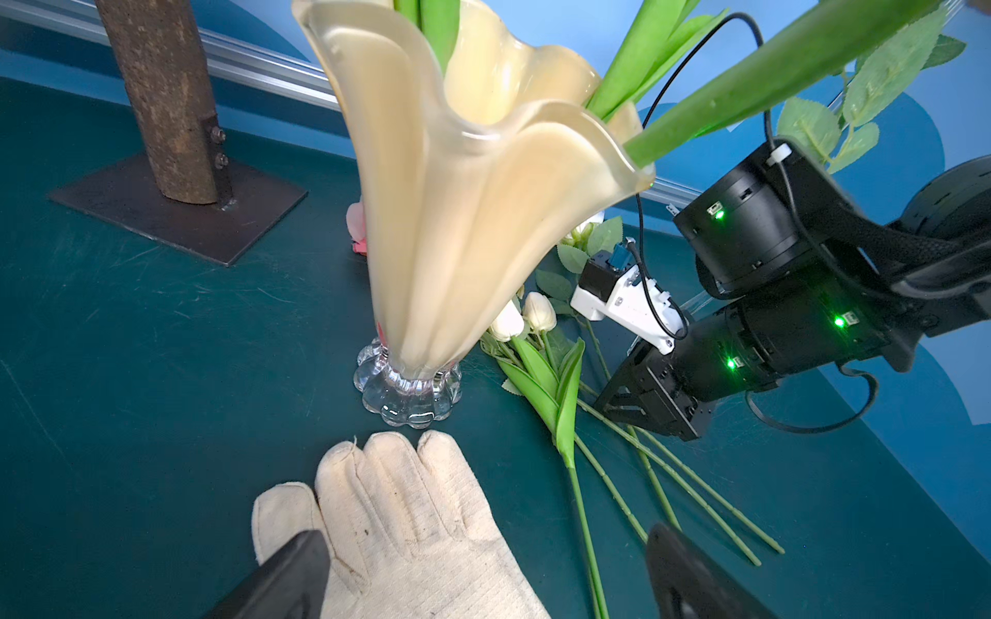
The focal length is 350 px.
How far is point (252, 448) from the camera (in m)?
0.223
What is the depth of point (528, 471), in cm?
28.0
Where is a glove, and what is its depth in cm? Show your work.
Position in the image: (421, 557)
Opposite edges: (252, 524), (495, 524)
Size in pixels = 495 - 252 = 243 px
True size ~ 14.6 cm
Distance = focal length * true size / size in pixels = 350 * 14.6 / 243 = 21.0 cm
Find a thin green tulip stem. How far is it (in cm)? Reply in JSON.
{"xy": [762, 534], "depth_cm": 32.2}
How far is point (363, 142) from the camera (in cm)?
13.8
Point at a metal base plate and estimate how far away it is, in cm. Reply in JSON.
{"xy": [211, 230], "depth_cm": 30.6}
